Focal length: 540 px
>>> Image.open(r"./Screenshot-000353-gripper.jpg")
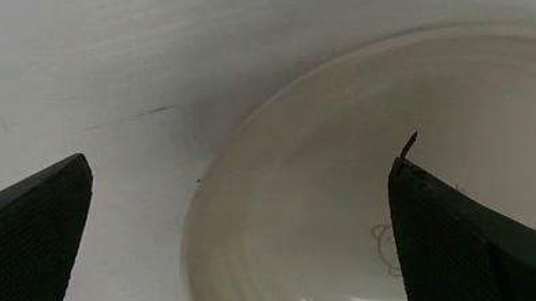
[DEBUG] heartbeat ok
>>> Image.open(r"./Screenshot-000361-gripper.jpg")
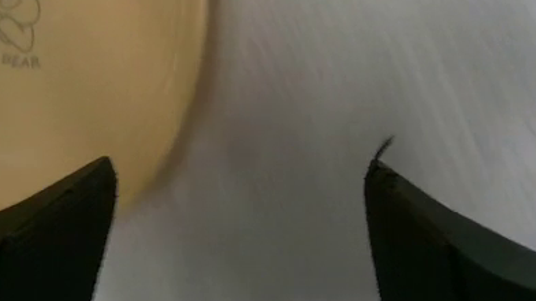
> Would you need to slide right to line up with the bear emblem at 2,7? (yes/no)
no
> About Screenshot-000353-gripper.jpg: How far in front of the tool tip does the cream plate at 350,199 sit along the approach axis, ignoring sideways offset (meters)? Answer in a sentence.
Depth-wise, along the approach, the cream plate at 350,199 lies in front of the fingers by 0.028 metres.
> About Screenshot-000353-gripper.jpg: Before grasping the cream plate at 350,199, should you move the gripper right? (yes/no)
yes
